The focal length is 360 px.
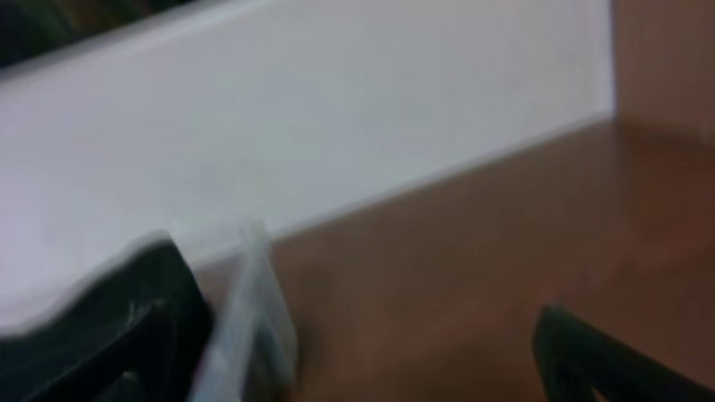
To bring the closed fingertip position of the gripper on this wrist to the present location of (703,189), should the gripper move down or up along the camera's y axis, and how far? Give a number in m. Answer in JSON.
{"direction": "up", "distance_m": 0.046}

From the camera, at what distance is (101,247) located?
1.980 feet

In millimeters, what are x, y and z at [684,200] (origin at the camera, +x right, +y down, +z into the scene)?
(362, 1, 393)

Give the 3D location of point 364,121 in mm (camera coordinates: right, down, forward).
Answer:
(17, -129, 596)

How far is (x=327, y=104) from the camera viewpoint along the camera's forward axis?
0.579 meters

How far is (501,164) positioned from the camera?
24.45 inches

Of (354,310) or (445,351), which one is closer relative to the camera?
(445,351)

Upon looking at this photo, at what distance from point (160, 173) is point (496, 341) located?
1.756 ft

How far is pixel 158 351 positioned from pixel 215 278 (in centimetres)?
52.9

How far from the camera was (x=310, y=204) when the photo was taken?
0.631 m

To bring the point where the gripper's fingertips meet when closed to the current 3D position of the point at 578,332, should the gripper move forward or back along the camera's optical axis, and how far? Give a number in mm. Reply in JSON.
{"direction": "back", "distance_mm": 19}

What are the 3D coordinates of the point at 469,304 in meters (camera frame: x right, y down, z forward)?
(0.115, 0.104, 0.359)

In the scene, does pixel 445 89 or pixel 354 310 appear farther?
pixel 445 89

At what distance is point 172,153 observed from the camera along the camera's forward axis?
572mm

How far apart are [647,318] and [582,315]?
44mm

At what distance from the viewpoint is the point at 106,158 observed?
0.560 meters

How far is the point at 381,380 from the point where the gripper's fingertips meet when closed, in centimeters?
25.1

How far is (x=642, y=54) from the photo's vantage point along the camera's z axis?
551 millimetres

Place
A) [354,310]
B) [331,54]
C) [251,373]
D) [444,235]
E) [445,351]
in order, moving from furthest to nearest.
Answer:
[331,54], [444,235], [354,310], [445,351], [251,373]

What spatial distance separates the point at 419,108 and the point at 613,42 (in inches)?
13.25

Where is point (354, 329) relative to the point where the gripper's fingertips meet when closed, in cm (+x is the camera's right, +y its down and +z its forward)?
(0.1, 10.2, 28.5)

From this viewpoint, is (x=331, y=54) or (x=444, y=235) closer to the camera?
(x=444, y=235)

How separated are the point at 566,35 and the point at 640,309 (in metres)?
0.484

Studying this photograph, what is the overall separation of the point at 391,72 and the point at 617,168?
1.155ft

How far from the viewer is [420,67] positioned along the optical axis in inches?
22.82

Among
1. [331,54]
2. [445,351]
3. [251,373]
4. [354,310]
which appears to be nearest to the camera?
[251,373]

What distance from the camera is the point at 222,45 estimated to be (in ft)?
1.742
